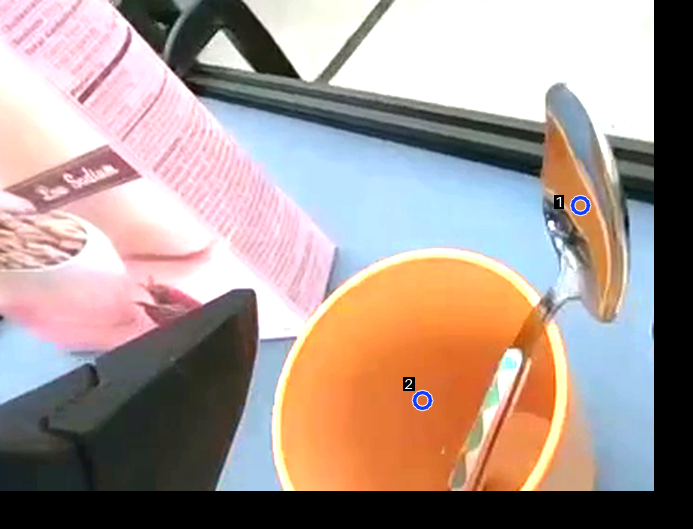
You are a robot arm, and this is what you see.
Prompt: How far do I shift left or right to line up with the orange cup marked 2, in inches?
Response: Left by 0.1 inches.

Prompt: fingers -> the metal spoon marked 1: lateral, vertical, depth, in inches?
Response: Right by 0.9 inches, up by 0.7 inches, forward by 0.2 inches.

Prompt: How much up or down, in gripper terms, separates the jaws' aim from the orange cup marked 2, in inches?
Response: Down by 2.8 inches.

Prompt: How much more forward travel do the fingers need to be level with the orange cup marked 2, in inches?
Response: 2.5 inches.

